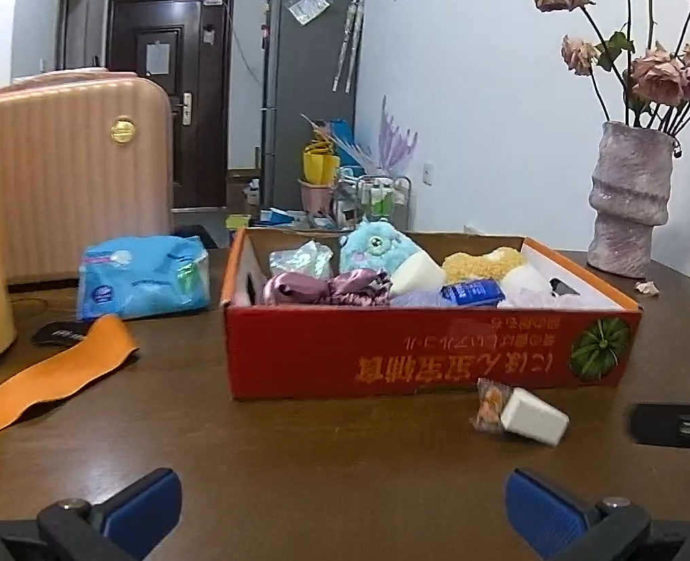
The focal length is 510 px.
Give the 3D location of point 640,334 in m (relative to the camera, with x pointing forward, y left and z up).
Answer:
(0.504, -0.332, -0.051)

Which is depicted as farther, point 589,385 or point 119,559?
point 589,385

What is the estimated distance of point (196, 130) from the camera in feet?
14.58

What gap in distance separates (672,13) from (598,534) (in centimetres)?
109.6

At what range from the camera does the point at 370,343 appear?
1.110 feet

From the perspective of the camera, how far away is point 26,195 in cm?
49.5

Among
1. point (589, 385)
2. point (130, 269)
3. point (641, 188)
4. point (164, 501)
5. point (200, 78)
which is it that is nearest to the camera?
point (164, 501)

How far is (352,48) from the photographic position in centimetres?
292.6

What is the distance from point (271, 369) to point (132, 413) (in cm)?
10.1

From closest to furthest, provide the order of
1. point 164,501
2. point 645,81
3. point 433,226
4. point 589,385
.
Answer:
point 164,501
point 589,385
point 645,81
point 433,226

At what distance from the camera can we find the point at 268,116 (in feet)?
9.84

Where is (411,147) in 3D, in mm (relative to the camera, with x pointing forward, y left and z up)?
(2217, -294, 597)

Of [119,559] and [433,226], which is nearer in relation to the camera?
[119,559]

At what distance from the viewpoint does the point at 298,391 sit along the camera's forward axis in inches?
13.60

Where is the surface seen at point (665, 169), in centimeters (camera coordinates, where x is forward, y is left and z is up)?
(66.1, -48.6, 18.6)

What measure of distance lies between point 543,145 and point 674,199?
0.51 metres

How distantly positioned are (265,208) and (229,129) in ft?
5.47

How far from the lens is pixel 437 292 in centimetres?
47.4

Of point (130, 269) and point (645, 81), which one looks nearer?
point (130, 269)

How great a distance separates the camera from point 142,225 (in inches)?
21.51

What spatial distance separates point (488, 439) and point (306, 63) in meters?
2.98

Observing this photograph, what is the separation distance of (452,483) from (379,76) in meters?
2.62

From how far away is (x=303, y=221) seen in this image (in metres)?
2.92
